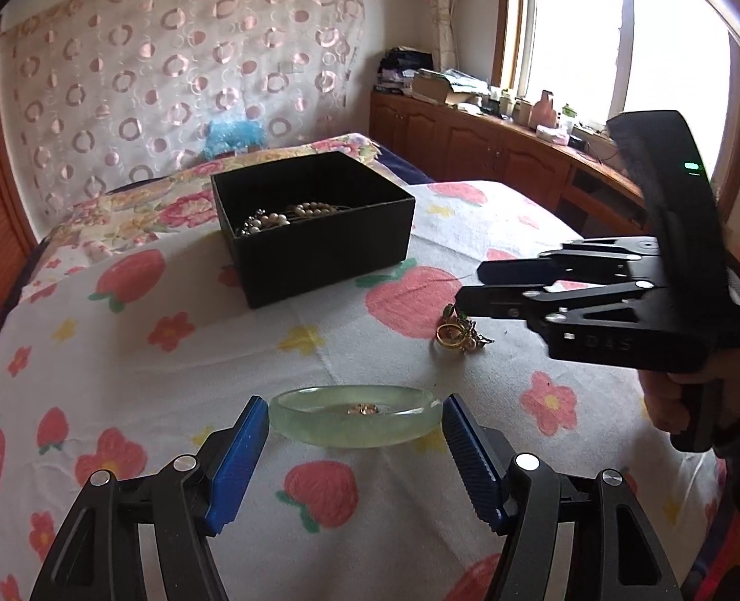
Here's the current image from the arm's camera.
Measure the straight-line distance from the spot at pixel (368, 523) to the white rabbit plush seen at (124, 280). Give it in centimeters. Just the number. white rabbit plush not found
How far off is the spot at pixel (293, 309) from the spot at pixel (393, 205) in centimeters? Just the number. 9.7
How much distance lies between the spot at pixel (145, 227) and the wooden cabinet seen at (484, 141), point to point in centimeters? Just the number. 149.1
